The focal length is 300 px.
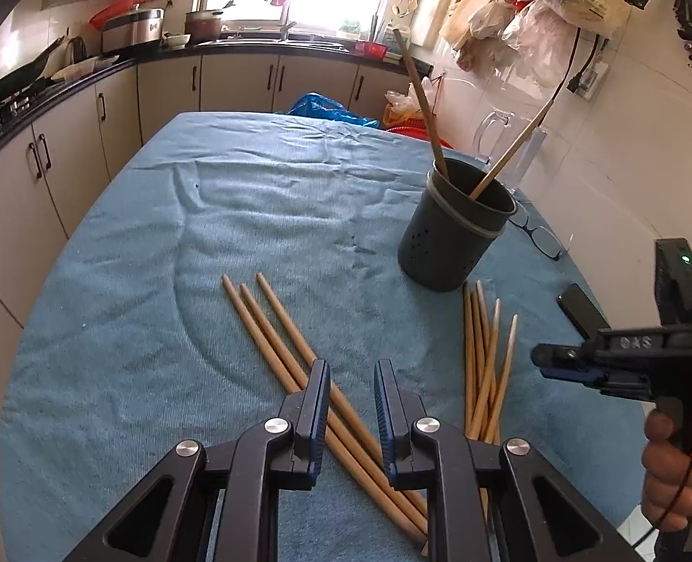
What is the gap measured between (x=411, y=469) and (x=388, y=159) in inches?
17.69

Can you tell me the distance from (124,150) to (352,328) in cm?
149.7

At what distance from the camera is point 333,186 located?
345mm

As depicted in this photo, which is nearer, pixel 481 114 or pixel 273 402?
pixel 273 402

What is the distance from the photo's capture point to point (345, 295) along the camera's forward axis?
0.239 m

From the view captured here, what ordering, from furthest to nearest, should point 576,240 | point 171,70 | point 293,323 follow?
point 171,70, point 576,240, point 293,323

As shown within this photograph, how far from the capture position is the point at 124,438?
4.82 inches

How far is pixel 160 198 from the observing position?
0.874 ft

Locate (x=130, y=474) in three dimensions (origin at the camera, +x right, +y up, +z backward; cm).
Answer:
(-12.8, -11.1, -10.9)

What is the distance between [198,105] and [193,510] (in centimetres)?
155.9

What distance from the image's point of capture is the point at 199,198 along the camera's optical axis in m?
0.279

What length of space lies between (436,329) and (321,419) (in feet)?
0.569

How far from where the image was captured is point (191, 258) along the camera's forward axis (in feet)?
0.741

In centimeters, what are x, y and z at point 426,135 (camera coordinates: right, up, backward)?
(26.9, 49.3, -88.6)

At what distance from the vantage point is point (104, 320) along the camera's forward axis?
0.167 metres

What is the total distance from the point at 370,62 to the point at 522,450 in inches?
58.35

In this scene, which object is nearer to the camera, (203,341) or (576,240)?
(203,341)

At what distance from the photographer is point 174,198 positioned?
0.271 metres

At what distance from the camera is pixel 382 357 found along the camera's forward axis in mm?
209

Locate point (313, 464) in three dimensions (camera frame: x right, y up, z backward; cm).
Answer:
(-0.9, -5.0, -6.9)

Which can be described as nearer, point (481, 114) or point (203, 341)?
point (203, 341)

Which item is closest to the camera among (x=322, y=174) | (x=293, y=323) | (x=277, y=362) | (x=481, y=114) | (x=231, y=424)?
(x=231, y=424)

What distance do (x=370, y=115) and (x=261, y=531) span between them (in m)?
1.538
